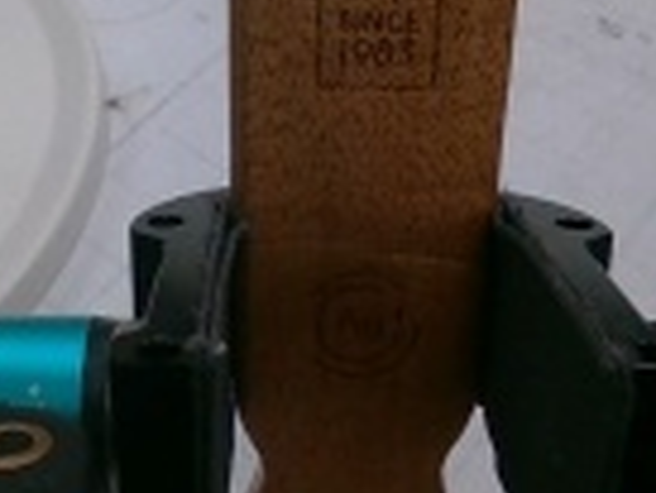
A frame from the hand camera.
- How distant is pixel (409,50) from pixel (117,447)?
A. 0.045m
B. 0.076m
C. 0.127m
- A
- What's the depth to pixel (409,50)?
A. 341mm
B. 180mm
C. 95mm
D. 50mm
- C
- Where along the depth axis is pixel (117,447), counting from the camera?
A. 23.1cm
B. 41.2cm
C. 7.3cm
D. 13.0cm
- C
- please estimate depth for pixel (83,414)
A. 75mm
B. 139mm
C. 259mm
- A
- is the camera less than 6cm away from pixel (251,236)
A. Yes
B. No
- B
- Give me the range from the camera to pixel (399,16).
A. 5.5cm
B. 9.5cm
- B
